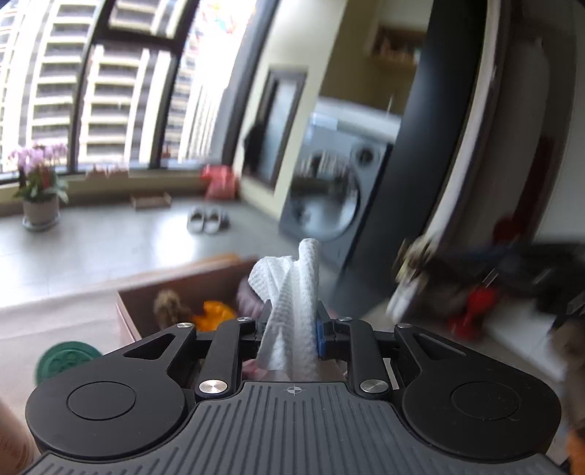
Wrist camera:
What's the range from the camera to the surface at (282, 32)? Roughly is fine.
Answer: 173 centimetres.
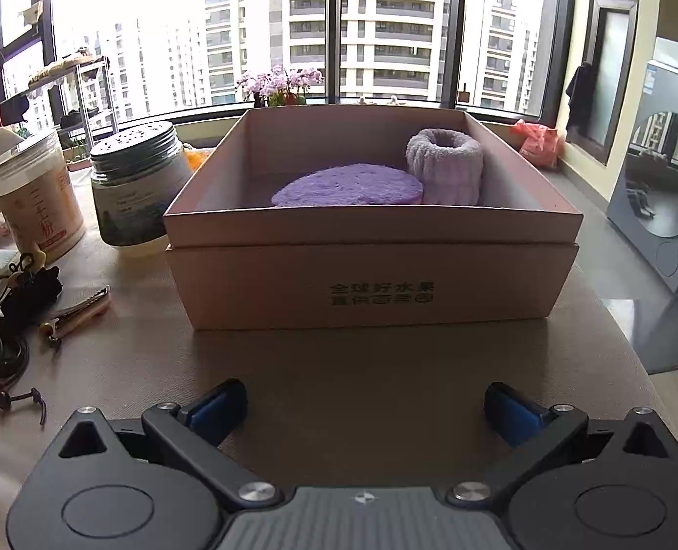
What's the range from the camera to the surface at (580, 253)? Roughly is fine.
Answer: 118 centimetres.
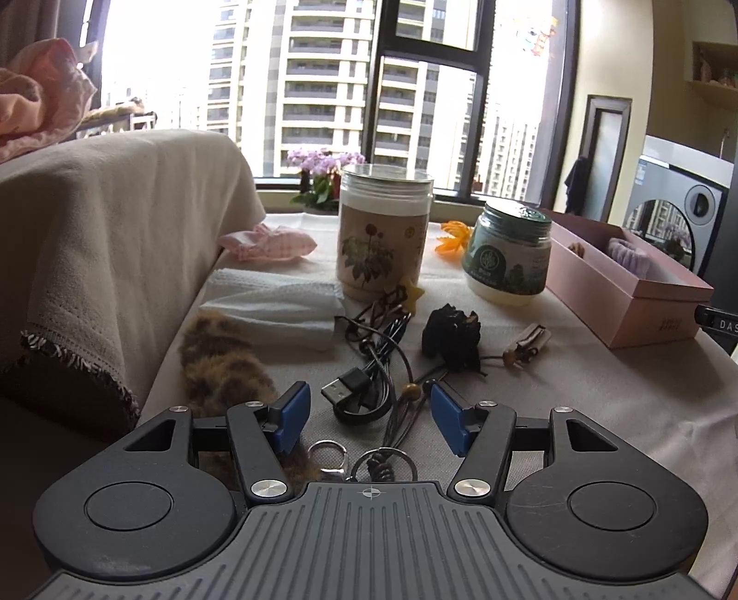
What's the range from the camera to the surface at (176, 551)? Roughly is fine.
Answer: 4 centimetres.
